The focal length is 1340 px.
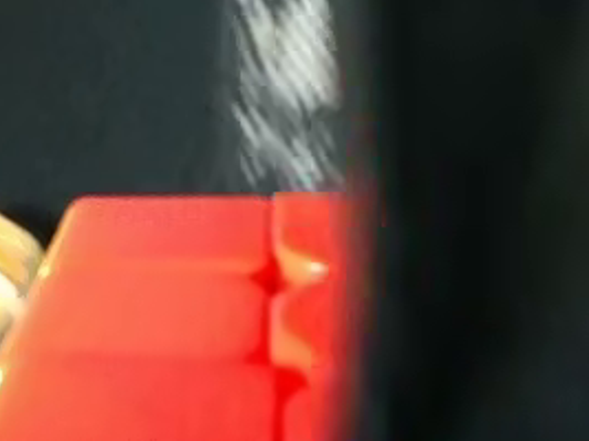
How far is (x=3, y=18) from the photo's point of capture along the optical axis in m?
0.531

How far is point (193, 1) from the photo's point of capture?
487mm

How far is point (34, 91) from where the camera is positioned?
0.503 meters

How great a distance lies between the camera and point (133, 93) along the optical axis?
0.480 m

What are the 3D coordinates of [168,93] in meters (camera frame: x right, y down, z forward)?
(-0.044, -0.044, 0.471)

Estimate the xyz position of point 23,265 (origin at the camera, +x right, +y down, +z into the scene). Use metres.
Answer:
(-0.085, 0.014, 0.419)

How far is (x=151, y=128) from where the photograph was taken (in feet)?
1.534

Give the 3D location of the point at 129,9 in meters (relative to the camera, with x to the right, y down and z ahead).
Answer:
(-0.061, -0.078, 0.501)

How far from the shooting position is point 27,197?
47.5 centimetres

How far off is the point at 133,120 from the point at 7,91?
2.51 inches

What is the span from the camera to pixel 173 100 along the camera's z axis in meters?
0.469

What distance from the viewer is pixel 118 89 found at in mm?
485

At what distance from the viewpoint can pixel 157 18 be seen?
1.613ft
